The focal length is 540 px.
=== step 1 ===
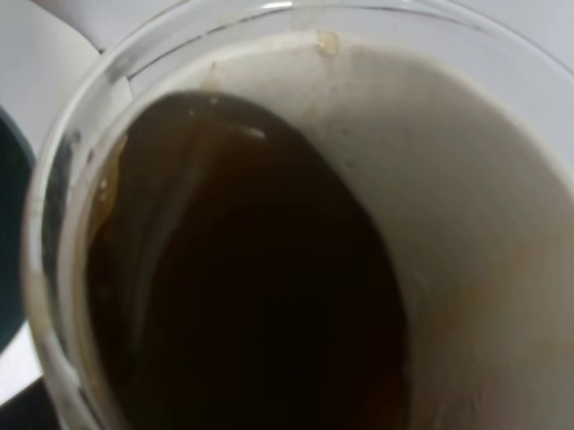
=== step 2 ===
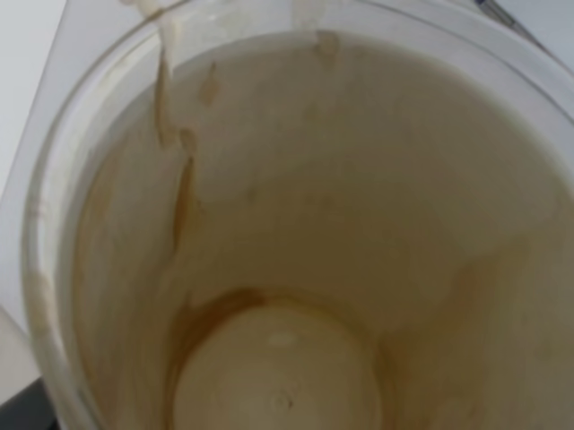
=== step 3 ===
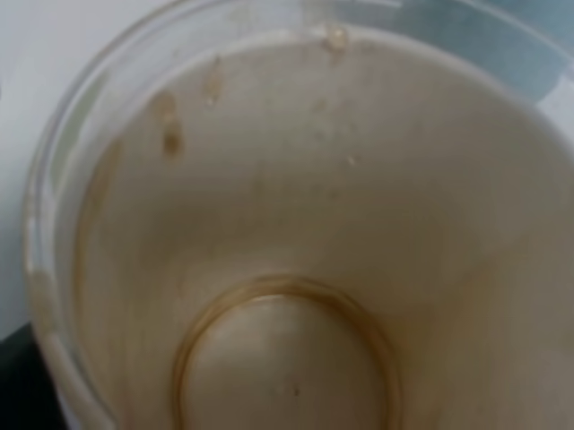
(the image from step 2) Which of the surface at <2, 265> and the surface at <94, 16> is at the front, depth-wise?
the surface at <94, 16>
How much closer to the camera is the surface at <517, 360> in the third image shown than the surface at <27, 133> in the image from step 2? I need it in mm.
174 millimeters
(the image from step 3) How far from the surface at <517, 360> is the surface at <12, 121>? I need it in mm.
roughly 160 millimeters
